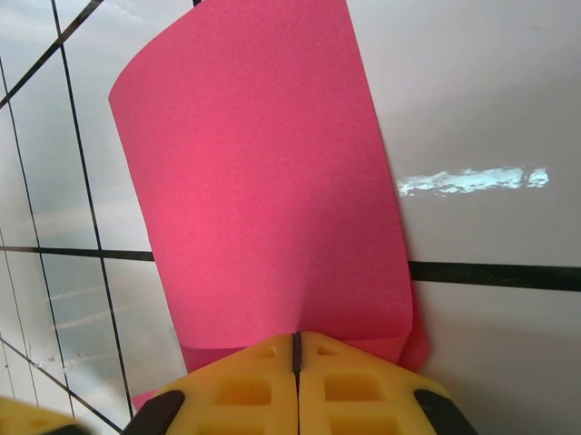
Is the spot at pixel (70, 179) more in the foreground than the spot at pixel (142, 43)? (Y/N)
N
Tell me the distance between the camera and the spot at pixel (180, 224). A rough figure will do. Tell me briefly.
Maybe 121 millimeters.
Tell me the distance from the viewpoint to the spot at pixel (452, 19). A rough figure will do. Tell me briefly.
About 61 millimeters.
